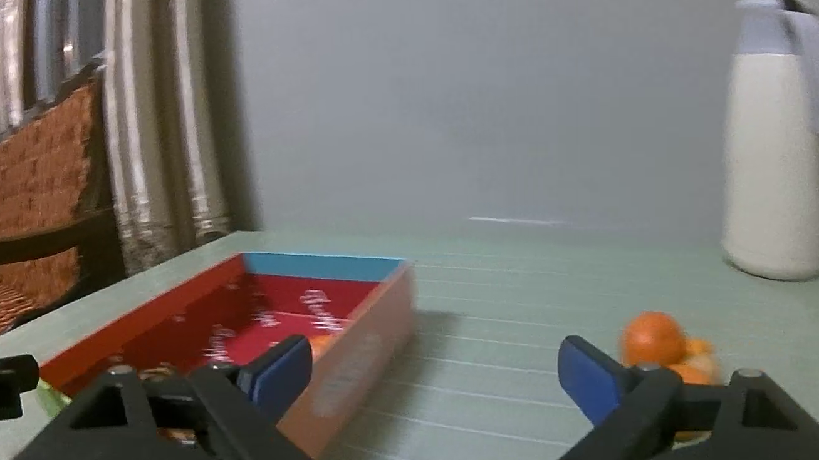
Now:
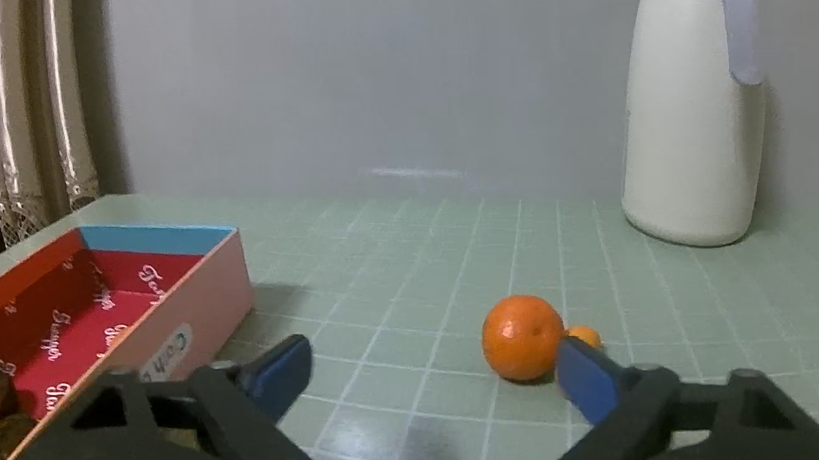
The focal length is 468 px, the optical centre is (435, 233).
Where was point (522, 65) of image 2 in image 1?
[634, 122]
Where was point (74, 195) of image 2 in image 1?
[203, 229]
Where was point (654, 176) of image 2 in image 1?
[749, 220]
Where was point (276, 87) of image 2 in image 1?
[411, 138]
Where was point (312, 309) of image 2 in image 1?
[467, 330]
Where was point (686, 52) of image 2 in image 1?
[773, 110]
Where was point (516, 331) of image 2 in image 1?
[647, 340]
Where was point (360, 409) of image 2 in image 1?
[520, 404]
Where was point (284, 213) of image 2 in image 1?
[422, 252]
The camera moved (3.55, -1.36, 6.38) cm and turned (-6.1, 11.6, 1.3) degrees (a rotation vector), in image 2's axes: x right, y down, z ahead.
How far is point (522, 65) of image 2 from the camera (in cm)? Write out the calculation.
Match in image 1: (634, 122)
Lens distortion: too large to triangulate
Estimated depth ~ 47.1 cm
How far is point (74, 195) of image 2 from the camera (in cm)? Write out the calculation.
Match in image 1: (203, 229)
Lens distortion: too large to triangulate
Estimated depth ~ 61.3 cm
